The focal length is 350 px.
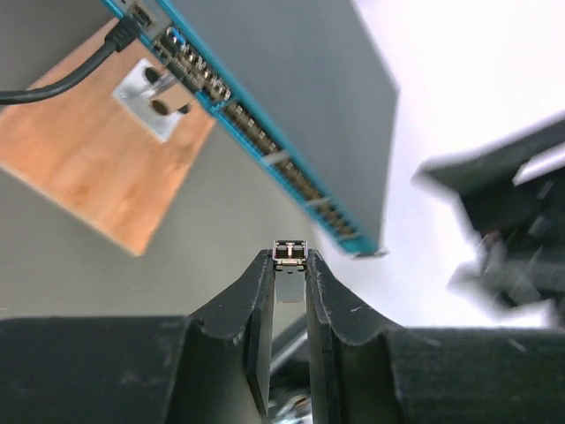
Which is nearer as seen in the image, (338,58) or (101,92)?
(338,58)

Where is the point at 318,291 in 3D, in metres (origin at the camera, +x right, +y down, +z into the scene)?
(0.009, 0.022, 0.097)

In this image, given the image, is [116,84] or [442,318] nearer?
[116,84]

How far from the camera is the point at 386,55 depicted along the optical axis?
774 mm

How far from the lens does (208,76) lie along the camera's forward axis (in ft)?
0.798

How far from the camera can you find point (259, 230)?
0.710m

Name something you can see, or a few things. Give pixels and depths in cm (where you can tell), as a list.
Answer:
- small metal plug (290,254): 13.4 cm
- black cable (53,88)

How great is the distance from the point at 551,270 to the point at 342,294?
0.202 metres

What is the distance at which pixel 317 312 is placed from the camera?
0.272 ft

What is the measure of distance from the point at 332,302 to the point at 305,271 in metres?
0.044

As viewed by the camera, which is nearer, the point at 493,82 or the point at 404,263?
the point at 493,82

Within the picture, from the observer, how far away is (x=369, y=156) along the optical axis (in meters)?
0.414

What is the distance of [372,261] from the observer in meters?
0.890

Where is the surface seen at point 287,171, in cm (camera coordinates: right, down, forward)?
(0.0, -3.7, 31.8)

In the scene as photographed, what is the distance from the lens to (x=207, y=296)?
0.567 meters

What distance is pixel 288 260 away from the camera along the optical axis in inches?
5.16

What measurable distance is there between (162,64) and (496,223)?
0.902 ft
